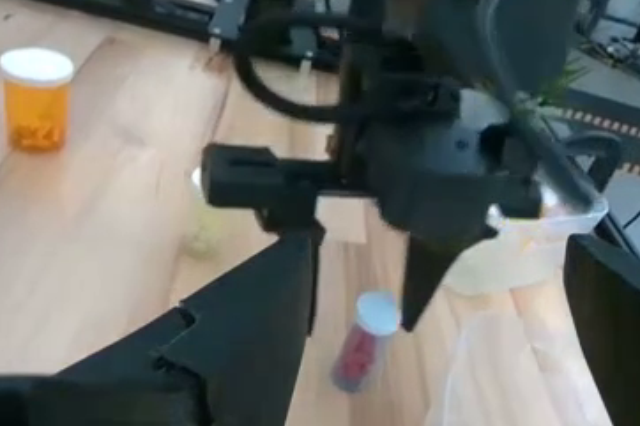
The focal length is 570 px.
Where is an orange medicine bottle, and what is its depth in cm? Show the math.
Location: (36, 68)
Edge pixels: (37, 48), (37, 151)
Span in pixels = 151 - 48 = 103 px
Physical span ≈ 7.4 cm
Distance from the camera = focal length · physical span / span in pixels = 570 · 7.4 / 103 = 41.0 cm
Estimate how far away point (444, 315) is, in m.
0.418
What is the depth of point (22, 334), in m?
0.302
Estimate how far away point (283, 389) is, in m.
0.086
